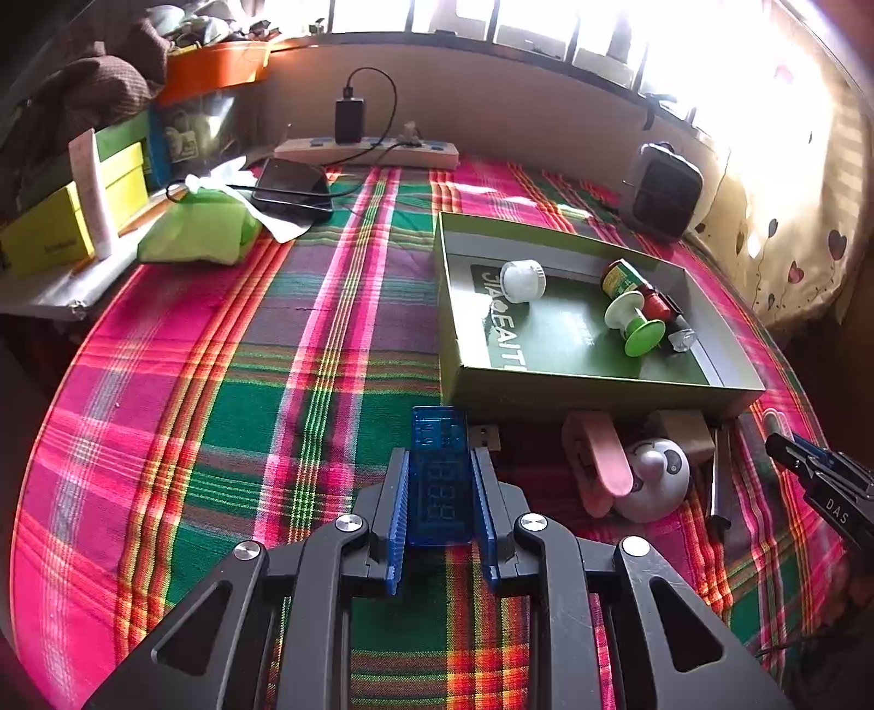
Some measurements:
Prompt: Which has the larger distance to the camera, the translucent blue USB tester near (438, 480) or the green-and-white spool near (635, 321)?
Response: the green-and-white spool

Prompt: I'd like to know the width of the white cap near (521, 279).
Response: 0.029 m

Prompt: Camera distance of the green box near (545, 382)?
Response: 0.131 m

